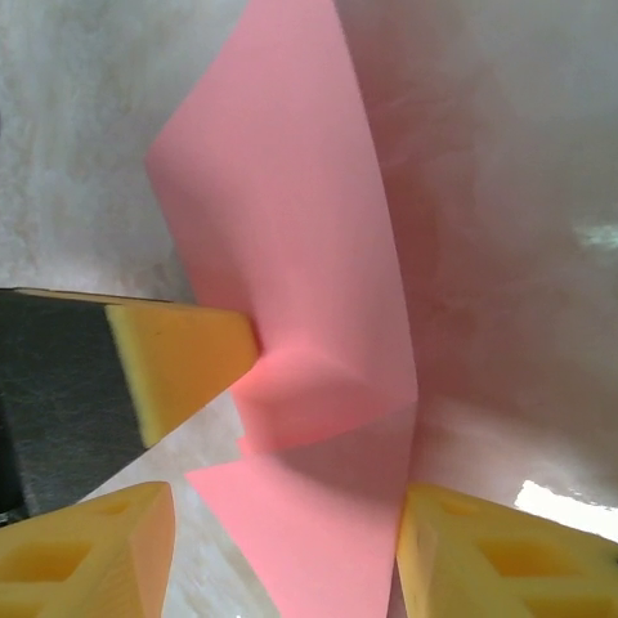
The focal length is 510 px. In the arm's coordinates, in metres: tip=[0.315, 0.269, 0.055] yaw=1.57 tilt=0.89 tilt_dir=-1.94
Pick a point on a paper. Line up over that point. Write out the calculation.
Paper: at (308, 258)
Going straight down, the gripper lands at: (422, 441)
Error right in the image ≈ -0.035 m
Error up in the image ≈ 0.042 m
Image right, in the arm's axes = (cos(yaw), sin(yaw)) = (cos(1.57), sin(1.57)) = (0.001, 1.000)
Image up, in the arm's axes = (-sin(yaw), cos(yaw)) = (-1.000, 0.001)
Move = error right × image right + error up × image up = -0.035 × (0.001, 1.000) + 0.042 × (-1.000, 0.001) = (-0.042, -0.035) m
Goal = tip + move = (0.315, 0.269) + (-0.042, -0.035) = (0.273, 0.234) m
Distance to move = √((-0.042)² + (-0.035)²) = 0.055 m
Lined up to begin with (within 0.02 m)? 0.055 ≥ 0.02, so no
